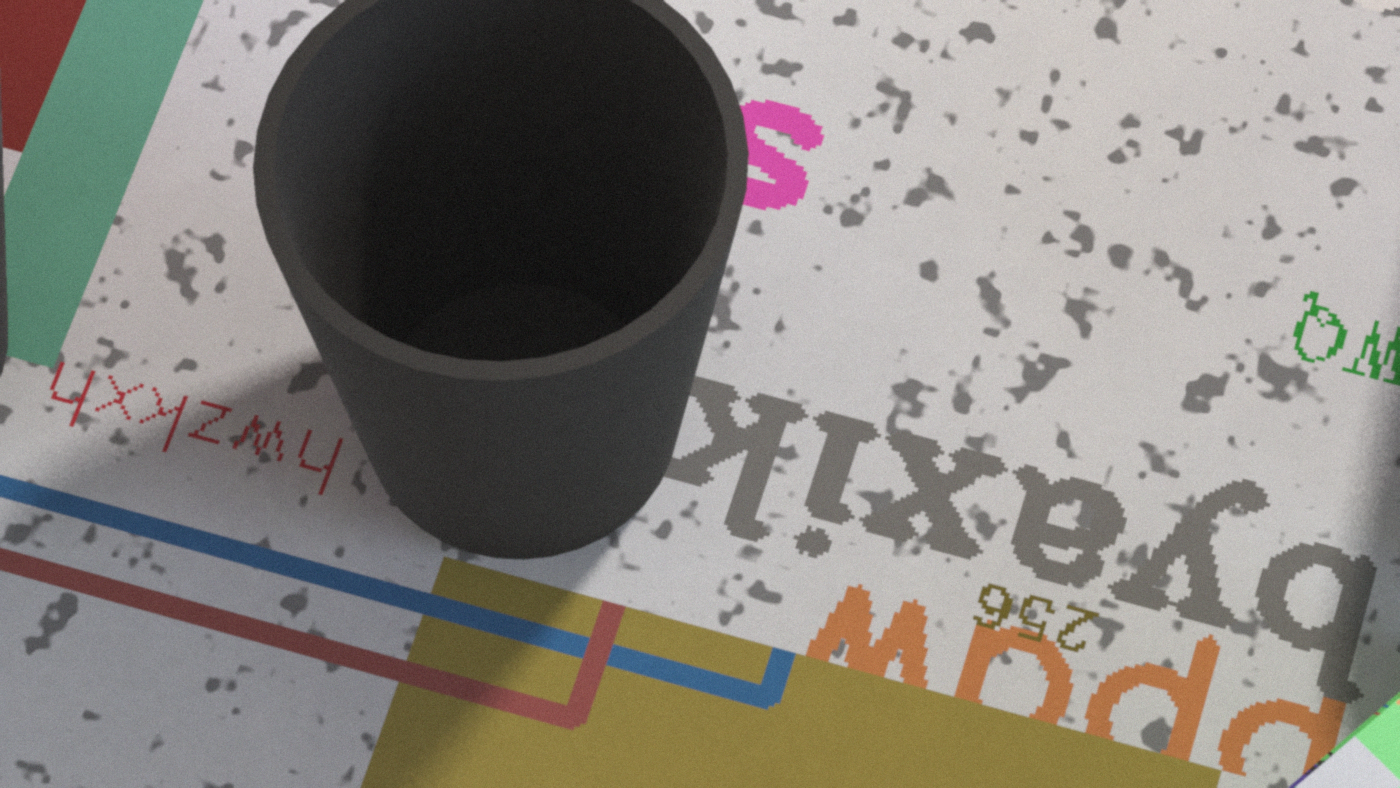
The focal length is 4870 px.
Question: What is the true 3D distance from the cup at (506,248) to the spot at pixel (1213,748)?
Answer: 135mm.

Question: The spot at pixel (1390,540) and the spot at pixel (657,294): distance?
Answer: 120mm.

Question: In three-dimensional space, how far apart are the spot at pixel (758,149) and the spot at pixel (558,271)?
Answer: 43mm.

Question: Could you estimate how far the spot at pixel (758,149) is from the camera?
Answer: 787mm.

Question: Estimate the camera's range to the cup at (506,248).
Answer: 763mm.

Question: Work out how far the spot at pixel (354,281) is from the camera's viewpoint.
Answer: 740mm.

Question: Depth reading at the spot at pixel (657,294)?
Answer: 751mm.

